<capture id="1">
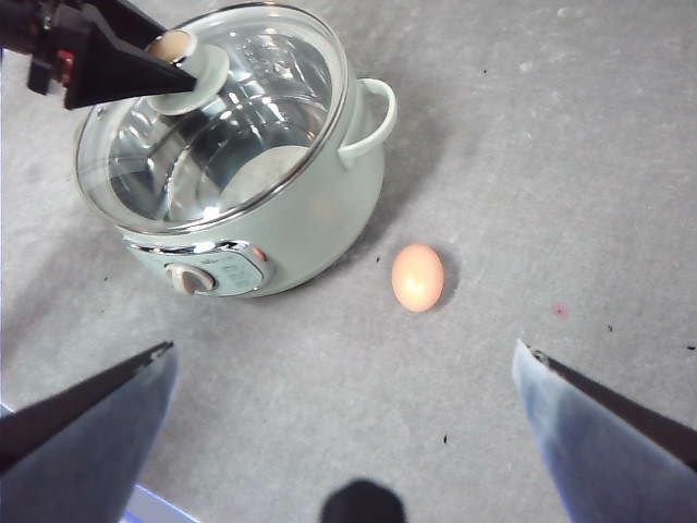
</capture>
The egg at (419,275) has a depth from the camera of 39.1 centimetres.
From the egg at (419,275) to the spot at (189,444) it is 24.1 centimetres.
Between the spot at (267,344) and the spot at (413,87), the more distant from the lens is the spot at (413,87).
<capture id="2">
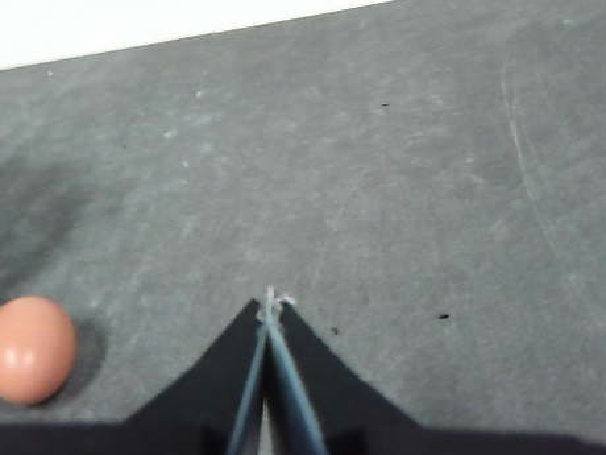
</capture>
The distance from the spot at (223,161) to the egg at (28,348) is 22.2 centimetres.
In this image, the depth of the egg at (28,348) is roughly 27.0 centimetres.
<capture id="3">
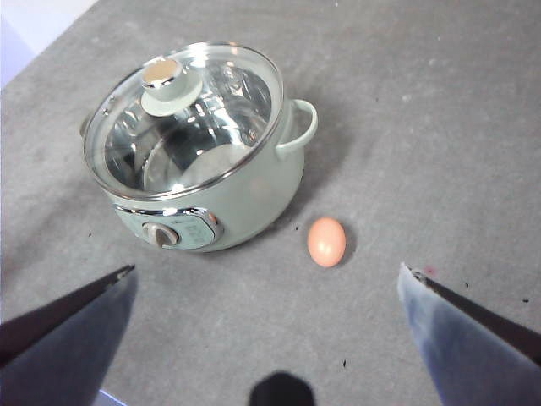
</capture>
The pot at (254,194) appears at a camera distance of 40.7 centimetres.
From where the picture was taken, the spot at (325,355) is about 38.6 centimetres away.
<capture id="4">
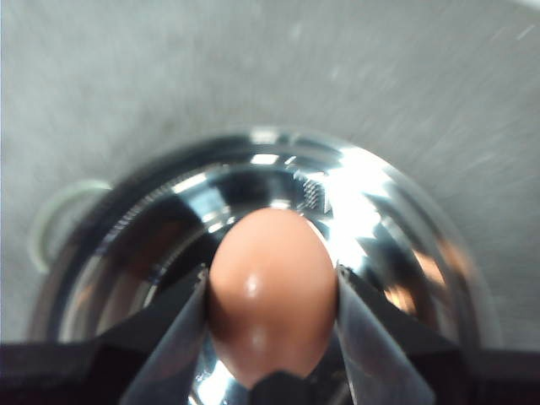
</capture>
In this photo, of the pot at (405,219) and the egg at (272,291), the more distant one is the pot.
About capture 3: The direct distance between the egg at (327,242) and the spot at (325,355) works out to 11.5 centimetres.
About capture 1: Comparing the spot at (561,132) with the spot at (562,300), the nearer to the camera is the spot at (562,300).
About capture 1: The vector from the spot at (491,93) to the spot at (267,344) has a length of 33.1 centimetres.
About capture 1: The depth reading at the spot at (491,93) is 49.9 centimetres.
